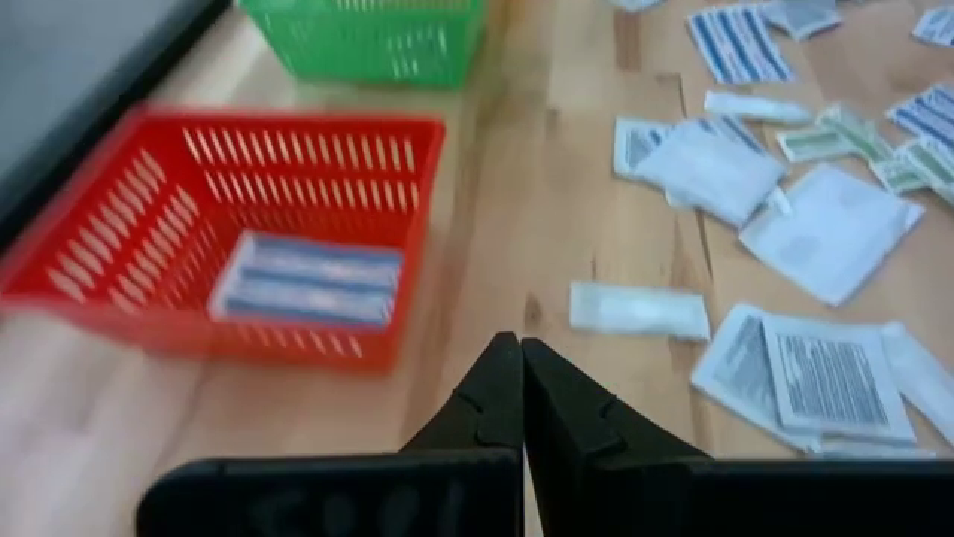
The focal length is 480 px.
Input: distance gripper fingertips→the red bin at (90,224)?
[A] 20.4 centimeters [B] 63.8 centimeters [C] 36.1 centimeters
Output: [A]
